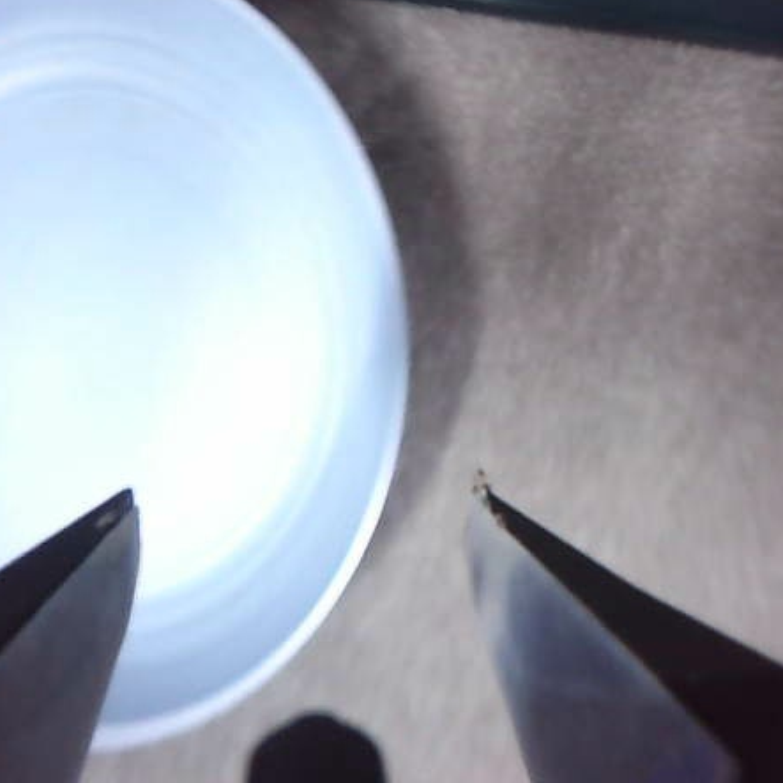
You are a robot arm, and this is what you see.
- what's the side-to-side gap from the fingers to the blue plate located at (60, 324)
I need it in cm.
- left by 6.9 centimetres
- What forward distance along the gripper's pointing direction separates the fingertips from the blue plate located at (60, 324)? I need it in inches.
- 4.3 inches
